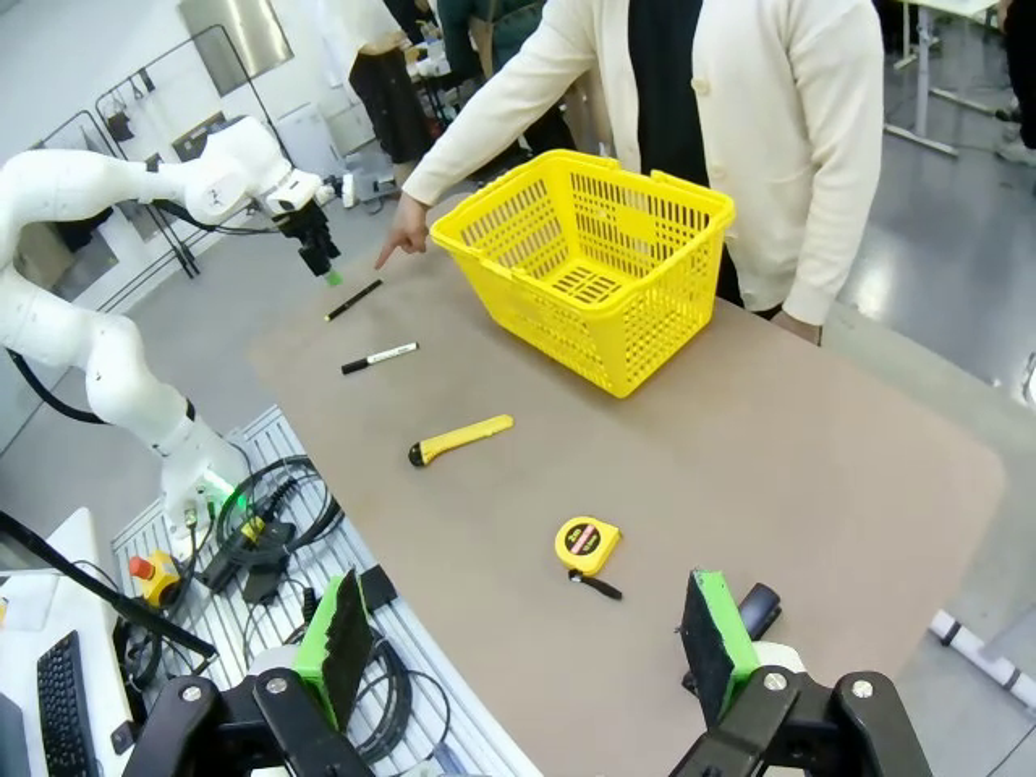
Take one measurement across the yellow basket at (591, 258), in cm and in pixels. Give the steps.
Actual span ~ 27.9 cm
Edge pixels: (528, 342), (633, 173)
Span in pixels = sqrt((633 - 528)**2 + (342 - 173)**2) = 199 px
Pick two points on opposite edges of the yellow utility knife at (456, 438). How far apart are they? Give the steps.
Actual span ~ 14.1 cm
Edge pixels: (409, 459), (507, 416)
Span in pixels = sqrt((507 - 409)**2 + (459 - 416)**2) = 107 px
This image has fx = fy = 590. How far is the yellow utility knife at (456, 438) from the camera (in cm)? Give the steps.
Depth = focal length * actual span / span in pixels = 590 * 14.1 / 107 = 77.7 cm
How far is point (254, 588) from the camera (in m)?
0.868
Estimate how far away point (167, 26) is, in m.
2.934
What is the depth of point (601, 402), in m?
0.751
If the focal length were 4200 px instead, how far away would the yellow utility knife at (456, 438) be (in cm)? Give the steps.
Depth = focal length * actual span / span in pixels = 4200 * 14.1 / 107 = 553.5 cm
